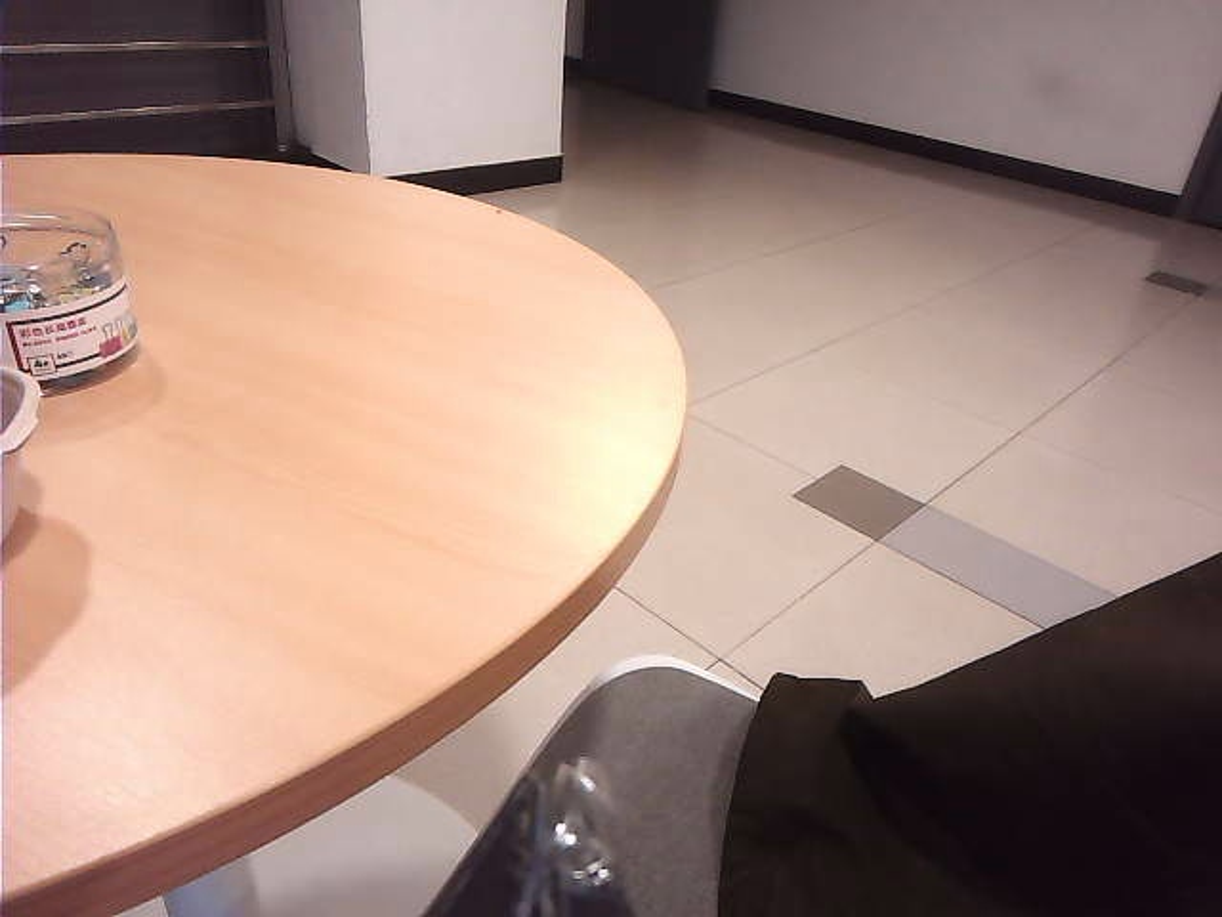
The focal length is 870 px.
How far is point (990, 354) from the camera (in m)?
2.418
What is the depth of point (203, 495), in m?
0.375
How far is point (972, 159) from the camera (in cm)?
443.9
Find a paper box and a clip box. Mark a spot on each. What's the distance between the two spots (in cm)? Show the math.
Paper box: pixel (10, 449), depth ≈ 30.3 cm
Clip box: pixel (62, 295), depth ≈ 42.3 cm
Difference in the image plane ≈ 9.6 cm
Depth difference = 42.3 - 30.3 = 12.0 cm
Straight-line distance = √(difference in the image plane² + depth difference²) = √(9.6² + 12.0²) = 15.4 cm
